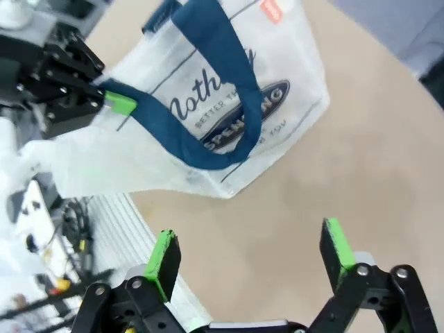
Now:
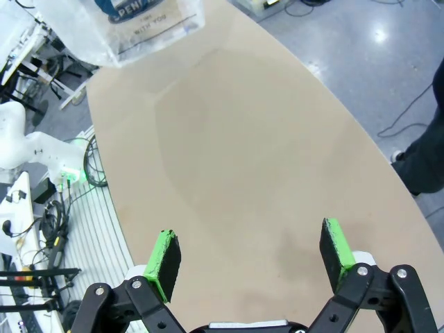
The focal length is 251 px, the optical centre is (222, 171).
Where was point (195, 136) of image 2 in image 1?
hidden
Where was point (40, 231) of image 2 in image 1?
[64, 237]
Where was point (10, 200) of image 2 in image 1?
[26, 213]
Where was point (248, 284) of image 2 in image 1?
[301, 272]
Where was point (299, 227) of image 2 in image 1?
[351, 203]
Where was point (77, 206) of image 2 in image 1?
[94, 204]
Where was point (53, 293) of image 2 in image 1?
hidden
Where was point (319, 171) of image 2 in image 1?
[366, 132]
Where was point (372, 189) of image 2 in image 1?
[426, 149]
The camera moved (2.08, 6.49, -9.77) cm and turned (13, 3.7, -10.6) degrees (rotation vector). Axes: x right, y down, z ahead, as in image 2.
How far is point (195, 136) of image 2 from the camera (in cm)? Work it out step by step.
Same point in image 1: hidden, so can't triangulate
Estimated depth ≈ 59.6 cm
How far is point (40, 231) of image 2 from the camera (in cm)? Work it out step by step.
Same point in image 1: (64, 237)
Lens distortion: too large to triangulate
Estimated depth ≈ 82.1 cm
